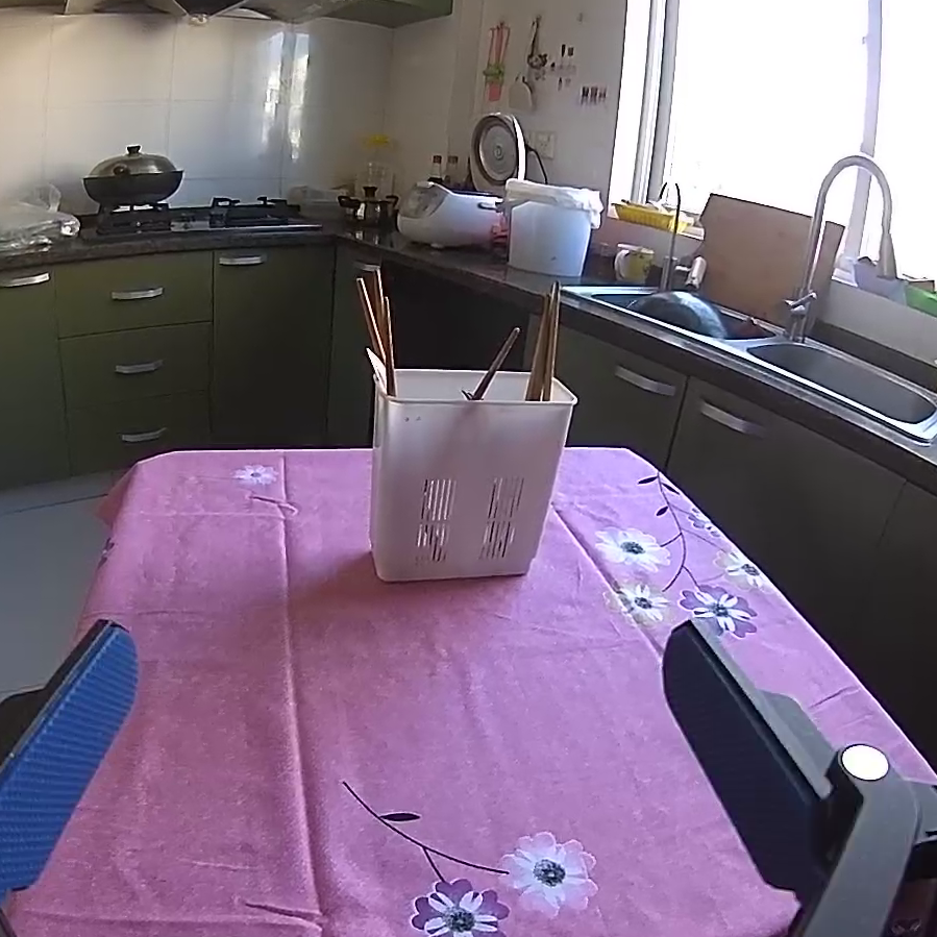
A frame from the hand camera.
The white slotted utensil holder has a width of 0.138 meters.
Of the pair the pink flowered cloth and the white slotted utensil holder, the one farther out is the white slotted utensil holder.
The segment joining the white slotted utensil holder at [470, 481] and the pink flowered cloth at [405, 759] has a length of 0.205 meters.
